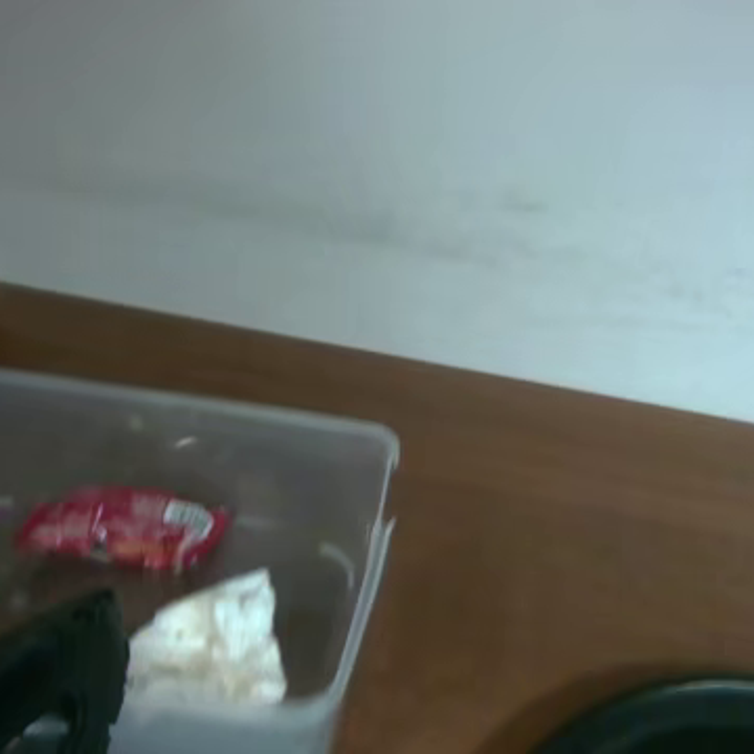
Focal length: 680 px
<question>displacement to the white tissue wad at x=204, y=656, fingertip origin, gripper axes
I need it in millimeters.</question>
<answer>left 138 millimetres, down 222 millimetres and forward 189 millimetres</answer>
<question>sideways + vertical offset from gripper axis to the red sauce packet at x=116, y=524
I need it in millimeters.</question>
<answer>left 217 millimetres and down 198 millimetres</answer>
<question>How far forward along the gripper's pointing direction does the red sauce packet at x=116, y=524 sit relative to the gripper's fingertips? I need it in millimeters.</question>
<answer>270 millimetres</answer>
